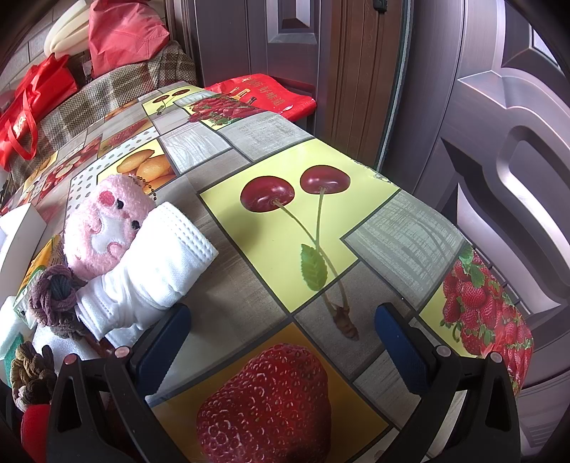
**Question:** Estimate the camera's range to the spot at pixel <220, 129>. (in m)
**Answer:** Around 0.221 m.

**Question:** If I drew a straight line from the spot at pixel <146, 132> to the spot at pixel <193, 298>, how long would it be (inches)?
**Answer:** Around 11.1 in, point to point.

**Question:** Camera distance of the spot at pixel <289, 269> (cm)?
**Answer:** The depth is 12.4 cm.

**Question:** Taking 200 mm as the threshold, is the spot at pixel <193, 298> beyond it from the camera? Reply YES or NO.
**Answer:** NO

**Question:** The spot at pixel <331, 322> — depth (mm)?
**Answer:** Somewhere near 106 mm.

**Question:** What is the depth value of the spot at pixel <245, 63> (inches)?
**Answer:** The spot at pixel <245, 63> sits about 22.4 in away.

